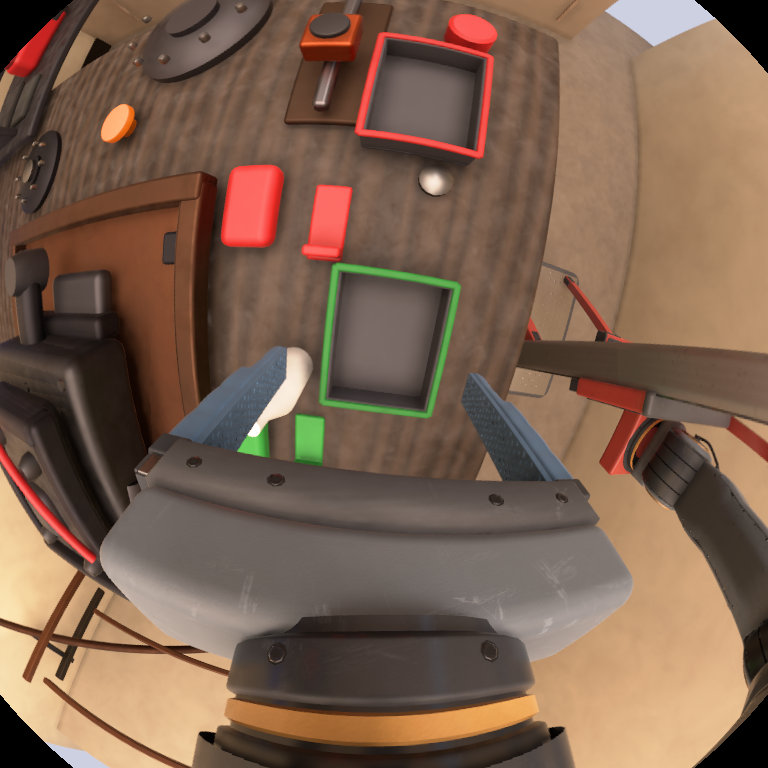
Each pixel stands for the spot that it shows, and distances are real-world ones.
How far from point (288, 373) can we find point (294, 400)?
0.04 meters

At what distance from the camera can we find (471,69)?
292 mm

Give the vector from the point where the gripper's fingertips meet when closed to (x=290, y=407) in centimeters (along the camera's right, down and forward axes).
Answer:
(-12.8, 4.0, 20.1)

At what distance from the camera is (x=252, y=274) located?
0.46 metres

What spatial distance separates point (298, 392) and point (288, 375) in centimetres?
3.1

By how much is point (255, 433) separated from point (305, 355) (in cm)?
21.0

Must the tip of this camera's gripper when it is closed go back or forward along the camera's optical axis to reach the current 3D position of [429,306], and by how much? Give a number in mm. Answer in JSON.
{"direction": "forward", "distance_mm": 275}

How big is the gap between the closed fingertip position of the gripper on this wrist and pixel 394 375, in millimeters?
324

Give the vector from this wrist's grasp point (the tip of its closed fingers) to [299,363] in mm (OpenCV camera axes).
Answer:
(-132, -27, 262)

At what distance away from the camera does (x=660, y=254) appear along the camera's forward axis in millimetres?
922

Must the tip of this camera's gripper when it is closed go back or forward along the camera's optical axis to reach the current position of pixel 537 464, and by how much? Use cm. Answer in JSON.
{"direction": "back", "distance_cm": 9.7}

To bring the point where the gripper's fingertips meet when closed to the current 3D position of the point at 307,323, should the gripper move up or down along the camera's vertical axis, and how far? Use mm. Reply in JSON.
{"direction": "up", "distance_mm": 100}

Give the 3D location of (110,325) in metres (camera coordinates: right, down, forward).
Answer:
(-0.521, -0.111, 0.389)

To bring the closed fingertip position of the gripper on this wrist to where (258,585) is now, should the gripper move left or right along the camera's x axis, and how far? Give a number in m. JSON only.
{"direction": "left", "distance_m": 0.017}

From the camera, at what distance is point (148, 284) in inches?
16.37

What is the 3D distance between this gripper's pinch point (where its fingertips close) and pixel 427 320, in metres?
0.31

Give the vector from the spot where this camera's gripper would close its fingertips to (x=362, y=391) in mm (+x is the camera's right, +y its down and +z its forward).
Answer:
(-33, 19, 320)

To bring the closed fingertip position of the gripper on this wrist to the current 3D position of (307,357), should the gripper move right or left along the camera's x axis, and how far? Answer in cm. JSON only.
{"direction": "left", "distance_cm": 13.0}

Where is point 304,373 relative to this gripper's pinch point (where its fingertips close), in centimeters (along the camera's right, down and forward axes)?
(-12.4, -1.1, 26.4)

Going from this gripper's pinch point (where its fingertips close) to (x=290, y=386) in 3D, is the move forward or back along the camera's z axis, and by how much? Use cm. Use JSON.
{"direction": "forward", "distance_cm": 19.6}
